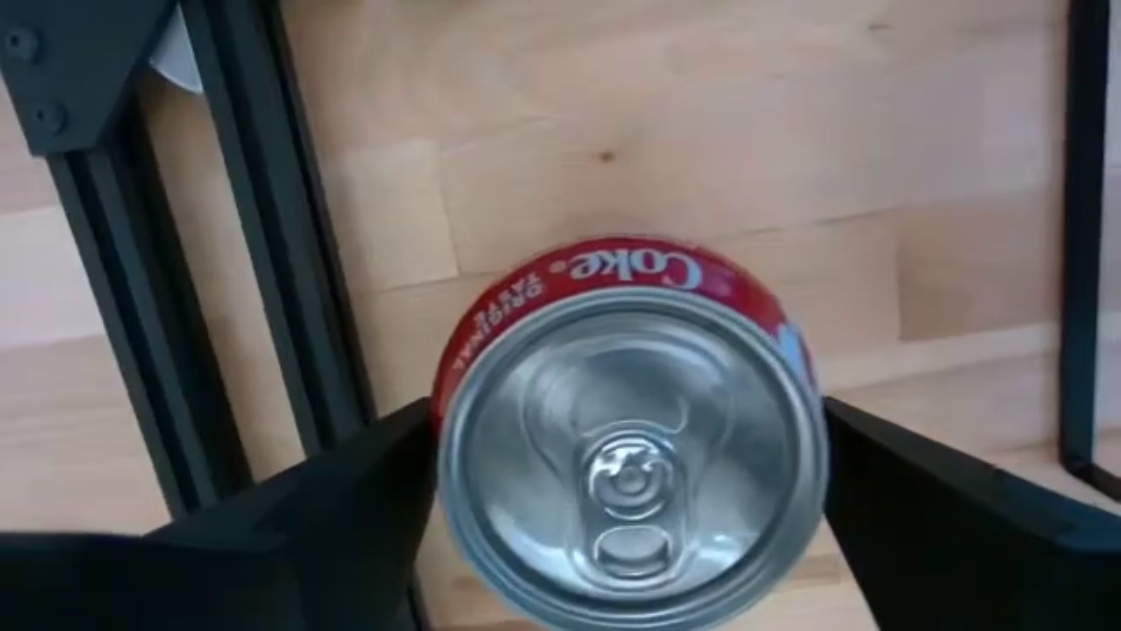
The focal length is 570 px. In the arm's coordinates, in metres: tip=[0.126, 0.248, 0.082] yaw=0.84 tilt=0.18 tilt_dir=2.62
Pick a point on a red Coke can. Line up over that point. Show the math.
Red Coke can: at (626, 446)
Spot straight below the gripper: (617, 420)
Error right in the picture ≈ -0.001 m
Error up in the picture ≈ 0.007 m (measured parallel to the ground, though from here the point appears below the landing spot)
Picture right, in the arm's axes = (cos(yaw), sin(yaw)) = (cos(0.84), sin(0.84)) = (0.667, 0.745)
Picture up, in the arm's axes = (-sin(yaw), cos(yaw)) = (-0.745, 0.667)
Move = error right * picture right + error up * picture up = -0.001 * (0.667, 0.745) + 0.007 * (-0.745, 0.667) = (-0.006, 0.004) m
Goal = tip + move = (0.126, 0.248) + (-0.006, 0.004) = (0.120, 0.252) m
Distance to move = sqrt((-0.006)^2 + 0.004^2) = 0.007 m
Lined up to begin with (within 0.02 m)? 0.007 < 0.02, so yes
